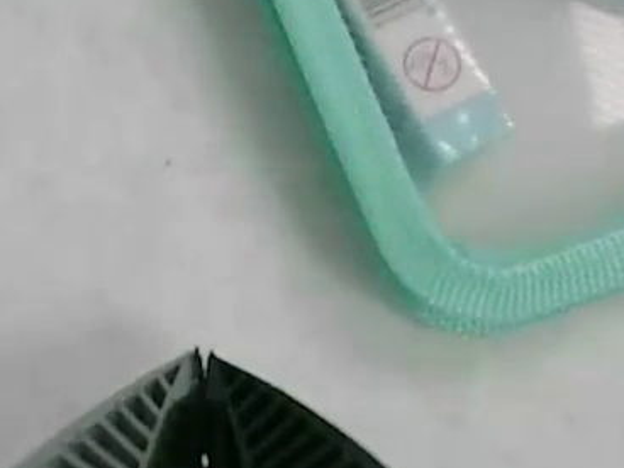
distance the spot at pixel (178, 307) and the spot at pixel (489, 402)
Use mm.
76 millimetres
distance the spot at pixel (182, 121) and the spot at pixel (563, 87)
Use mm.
99 millimetres
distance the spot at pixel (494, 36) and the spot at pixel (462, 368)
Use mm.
87 millimetres
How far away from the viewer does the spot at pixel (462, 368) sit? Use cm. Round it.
19 centimetres
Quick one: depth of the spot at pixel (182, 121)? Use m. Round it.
0.19 metres
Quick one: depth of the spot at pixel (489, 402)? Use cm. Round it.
19 centimetres
